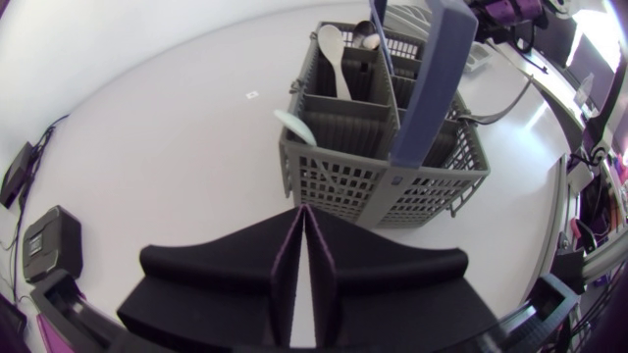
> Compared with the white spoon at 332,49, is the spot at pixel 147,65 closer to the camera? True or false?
False.
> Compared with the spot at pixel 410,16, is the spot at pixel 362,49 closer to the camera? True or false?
True.
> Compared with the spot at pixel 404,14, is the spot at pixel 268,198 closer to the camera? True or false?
True.
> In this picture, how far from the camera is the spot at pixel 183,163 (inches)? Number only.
10.5
